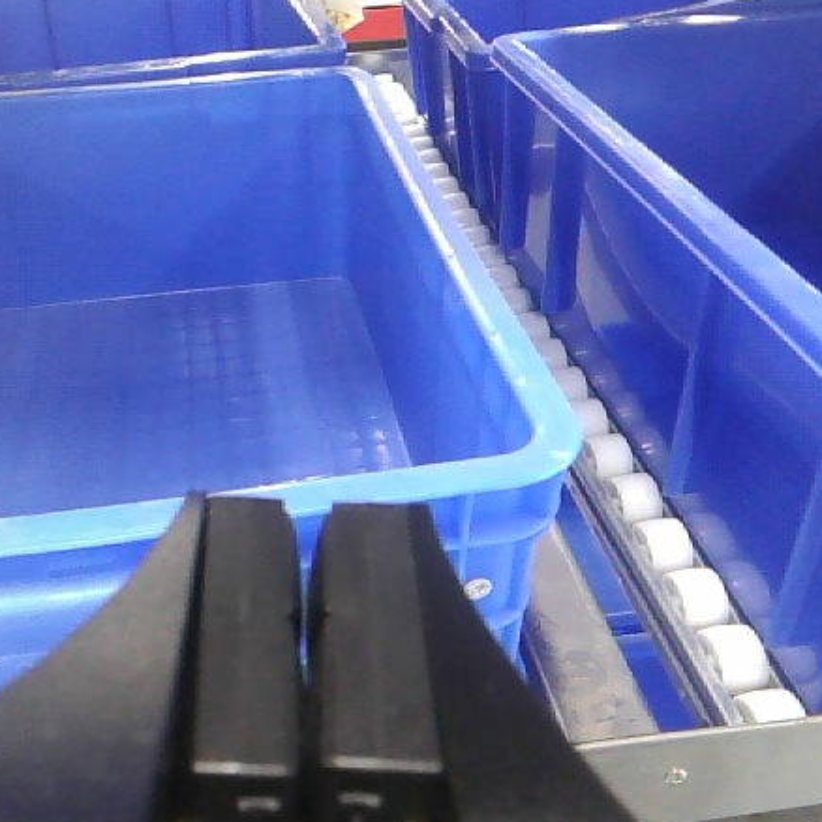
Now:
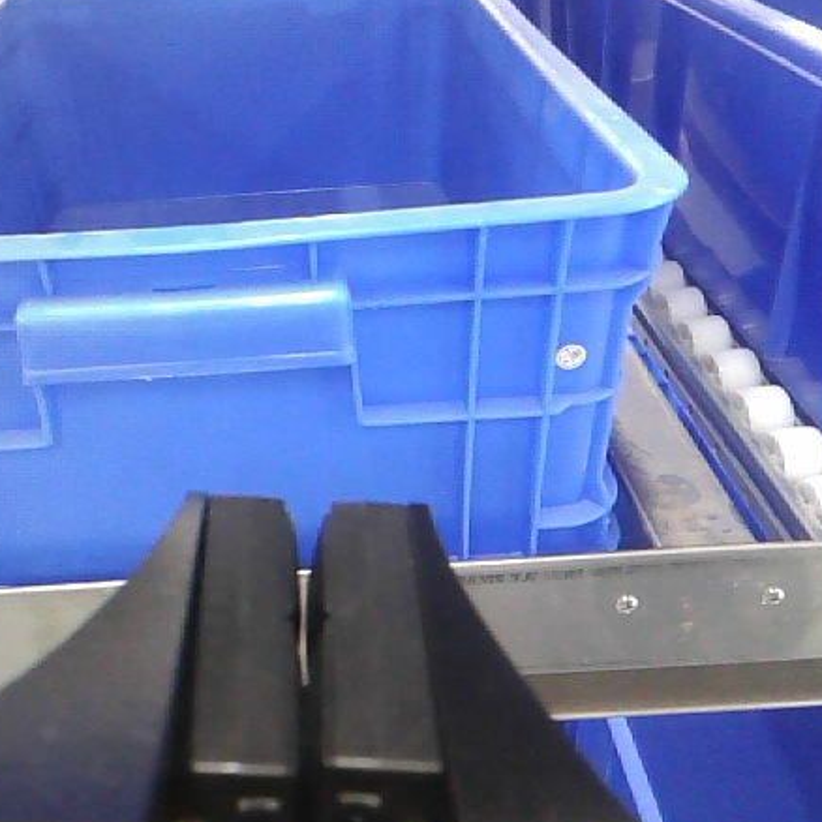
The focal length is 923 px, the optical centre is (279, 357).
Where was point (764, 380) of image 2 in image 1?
[664, 509]
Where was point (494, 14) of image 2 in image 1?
[393, 153]
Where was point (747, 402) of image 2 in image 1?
[649, 537]
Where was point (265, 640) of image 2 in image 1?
on the gripper
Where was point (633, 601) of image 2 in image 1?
hidden
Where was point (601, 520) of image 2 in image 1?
hidden
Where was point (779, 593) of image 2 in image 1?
[682, 773]
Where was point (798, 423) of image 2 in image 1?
[696, 563]
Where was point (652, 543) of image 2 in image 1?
hidden
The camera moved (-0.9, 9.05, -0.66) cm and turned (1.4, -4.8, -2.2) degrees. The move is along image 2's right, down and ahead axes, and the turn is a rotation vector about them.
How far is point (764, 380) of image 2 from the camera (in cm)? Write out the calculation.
Match in image 1: (664, 509)
Lens distortion: small
With the camera's turn undone = (664, 509) rotated by (-1.4, 4.8, 2.2) degrees = (753, 556)
Disparity in y = 556 - 380 = 176 px
Pixels from centre = 556 - 357 = 199 px
Depth = (focal length * move down - pixels from centre * move ahead) / disparity = (923 * 9.05 - 199 * (-0.66)) / 176 = (8353.15 - (-131.34)) / 176 = 8484.49 / 176 = 48.2 cm
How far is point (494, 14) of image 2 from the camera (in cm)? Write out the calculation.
Match in image 1: (393, 153)
Lens distortion: small
With the camera's turn undone = (393, 153) rotated by (-1.4, 4.8, 2.2) degrees = (479, 180)
Disparity in y = 180 - 14 = 166 px
Pixels from centre = 180 - 357 = -177 px
Depth = (focal length * move down - pixels from centre * move ahead) / disparity = (923 * 9.05 - (-177) * (-0.66)) / 166 = (8353.15 - 116.82) / 166 = 8236.33 / 166 = 49.6 cm
